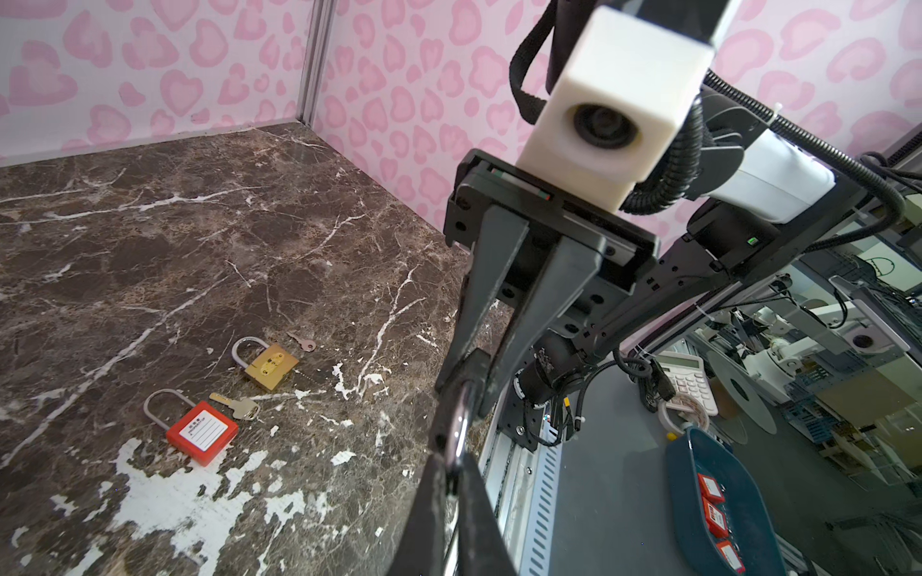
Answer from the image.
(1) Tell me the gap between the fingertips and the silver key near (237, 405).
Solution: 363 millimeters.
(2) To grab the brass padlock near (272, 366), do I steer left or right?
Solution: Left.
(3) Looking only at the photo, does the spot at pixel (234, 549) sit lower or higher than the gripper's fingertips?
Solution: Lower.
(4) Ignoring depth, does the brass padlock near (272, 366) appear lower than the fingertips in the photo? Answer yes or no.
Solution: No.
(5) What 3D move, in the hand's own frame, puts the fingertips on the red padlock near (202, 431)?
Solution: 239 millimeters left, 173 millimeters down and 166 millimeters forward.
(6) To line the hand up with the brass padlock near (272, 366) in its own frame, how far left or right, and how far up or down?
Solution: 209 millimeters left and 168 millimeters down.
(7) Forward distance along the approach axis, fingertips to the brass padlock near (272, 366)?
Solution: 251 millimeters.
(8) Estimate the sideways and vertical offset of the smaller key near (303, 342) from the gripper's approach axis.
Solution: 195 millimeters left and 175 millimeters down.
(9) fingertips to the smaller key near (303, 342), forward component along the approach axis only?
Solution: 309 millimeters.
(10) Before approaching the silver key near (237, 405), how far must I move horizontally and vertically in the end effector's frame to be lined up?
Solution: 232 millimeters left and 184 millimeters down.
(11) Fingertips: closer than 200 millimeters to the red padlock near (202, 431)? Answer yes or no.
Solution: No.
